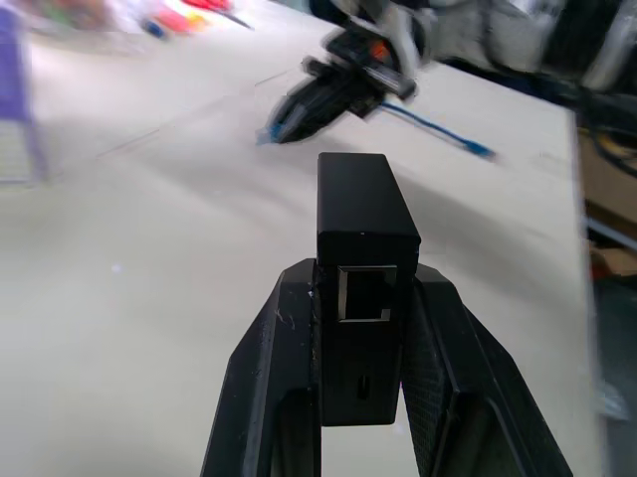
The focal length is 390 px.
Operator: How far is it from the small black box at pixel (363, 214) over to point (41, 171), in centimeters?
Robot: roughly 25.8 cm
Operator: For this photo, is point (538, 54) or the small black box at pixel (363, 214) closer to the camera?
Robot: the small black box at pixel (363, 214)
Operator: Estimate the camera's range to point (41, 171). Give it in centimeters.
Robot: roughly 25.2 cm
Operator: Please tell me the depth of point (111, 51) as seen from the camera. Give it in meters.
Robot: roughly 0.409 m
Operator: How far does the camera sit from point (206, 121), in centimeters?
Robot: roughly 34.6 cm
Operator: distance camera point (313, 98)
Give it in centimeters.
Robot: roughly 27.6 cm
